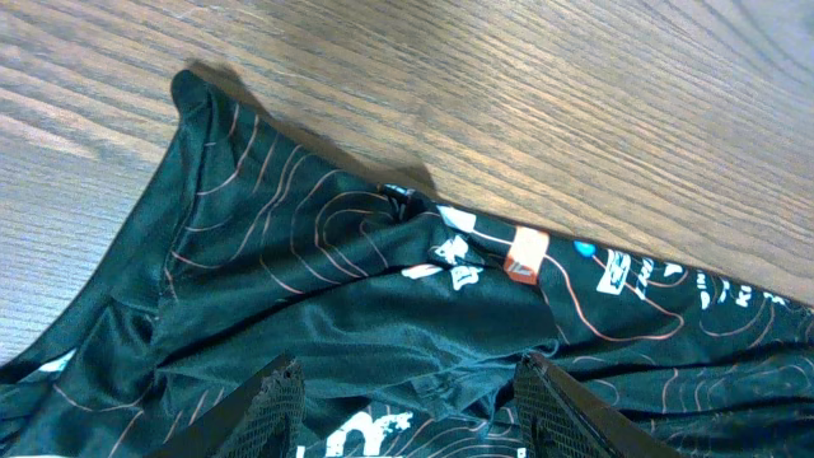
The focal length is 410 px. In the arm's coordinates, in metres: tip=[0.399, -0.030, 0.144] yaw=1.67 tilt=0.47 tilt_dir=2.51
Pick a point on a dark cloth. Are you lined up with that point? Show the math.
Dark cloth: at (275, 258)
Where the gripper would land: (331, 267)
Error right in the picture: about -0.027 m
Error up in the picture: about 0.005 m
Picture right, in the arm's axes = (cos(yaw), sin(yaw)) = (cos(1.67), sin(1.67)) = (-0.099, 0.995)
Picture up, in the arm's axes = (-sin(yaw), cos(yaw)) = (-0.995, -0.099)
Move = error right * picture right + error up * picture up = -0.027 * (-0.099, 0.995) + 0.005 * (-0.995, -0.099) = (-0.002, -0.027) m
Target = tip + move = (0.399, -0.030) + (-0.002, -0.027) = (0.397, -0.057) m
Length of the move = sqrt((-0.002)^2 + (-0.027)^2) = 0.027 m
Lined up (within 0.02 m)? 0.027 >= 0.02, so no
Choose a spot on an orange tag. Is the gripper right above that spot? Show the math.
Orange tag: at (529, 246)
Where the gripper would land: (331, 267)
Error right in the picture: about 0.136 m
Error up in the picture: about 0.003 m
Picture right, in the arm's axes = (cos(yaw), sin(yaw)) = (cos(1.67), sin(1.67)) = (-0.099, 0.995)
Picture up, in the arm's axes = (-sin(yaw), cos(yaw)) = (-0.995, -0.099)
Move = error right * picture right + error up * picture up = 0.136 * (-0.099, 0.995) + 0.003 * (-0.995, -0.099) = (-0.016, 0.135) m
Target = tip + move = (0.399, -0.030) + (-0.016, 0.135) = (0.383, 0.105) m
Length of the move = sqrt((-0.016)^2 + 0.135^2) = 0.136 m
Lined up (within 0.02 m)? 0.136 >= 0.02, so no
